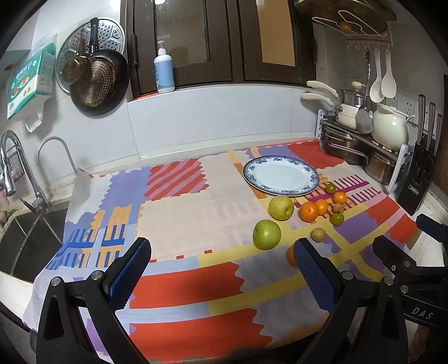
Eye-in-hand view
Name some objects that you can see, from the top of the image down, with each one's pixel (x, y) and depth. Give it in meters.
black frying pan: [106, 85]; 0.358 m
stainless steel pot: [354, 98]; 0.416 m
stainless steel pot: [337, 143]; 0.506 m
blue and white plate: [278, 175]; 0.473 m
small green fruit: [331, 188]; 0.375 m
orange fruit: [340, 197]; 0.337 m
orange fruit: [322, 205]; 0.319 m
green apple: [281, 208]; 0.311 m
orange fruit: [308, 212]; 0.304 m
small green fruit: [337, 219]; 0.289 m
green apple: [266, 234]; 0.259 m
orange fruit: [289, 255]; 0.247 m

